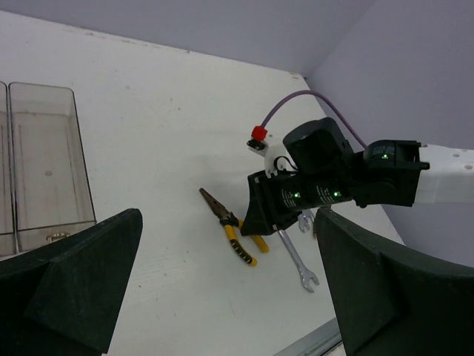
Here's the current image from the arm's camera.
[INFO] the wrench at 306,276 lateral offset from jaws (mm): 134 to the right
[INFO] the pliers approach-axis distance ahead of gripper (mm): 191
[INFO] approach-axis distance from fingertips to the wrench at 306,276 (mm): 125
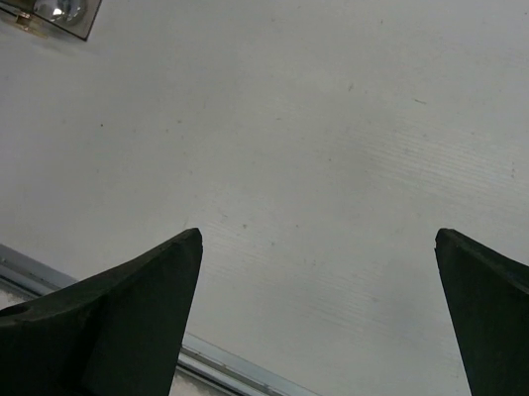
[INFO] the silver wrench lateral offset from jaws (mm): 267 to the left
[INFO] the silver wrench approach-axis distance ahead of gripper (mm): 331
